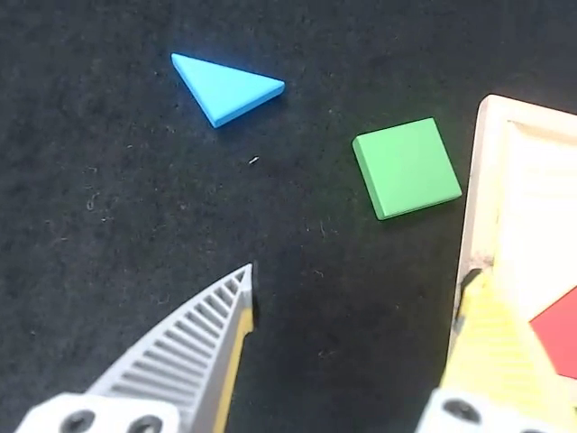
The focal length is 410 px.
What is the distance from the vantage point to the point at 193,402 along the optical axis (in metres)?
0.08

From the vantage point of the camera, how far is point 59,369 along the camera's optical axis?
0.472 feet

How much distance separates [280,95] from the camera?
0.18 m

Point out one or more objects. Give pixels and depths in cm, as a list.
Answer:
- green square (407, 167): 16.7 cm

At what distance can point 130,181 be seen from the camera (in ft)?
0.53

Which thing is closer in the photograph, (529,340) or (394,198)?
(529,340)

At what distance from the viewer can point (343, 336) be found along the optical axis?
6.14 inches

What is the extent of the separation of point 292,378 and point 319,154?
88 millimetres

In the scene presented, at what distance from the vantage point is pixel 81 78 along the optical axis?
0.17 metres

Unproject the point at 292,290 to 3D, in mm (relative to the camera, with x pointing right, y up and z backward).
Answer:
(5, -31, -158)

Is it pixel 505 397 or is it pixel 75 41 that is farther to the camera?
pixel 75 41

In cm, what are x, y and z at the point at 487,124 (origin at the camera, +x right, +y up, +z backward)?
(9.0, 3.7, -17.8)

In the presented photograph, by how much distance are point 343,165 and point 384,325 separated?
2.59 inches

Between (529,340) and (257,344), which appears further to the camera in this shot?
(257,344)

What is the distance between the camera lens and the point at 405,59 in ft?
0.61

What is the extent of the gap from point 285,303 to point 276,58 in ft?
0.34

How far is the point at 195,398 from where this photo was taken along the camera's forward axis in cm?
8.0

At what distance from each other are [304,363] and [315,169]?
76 millimetres
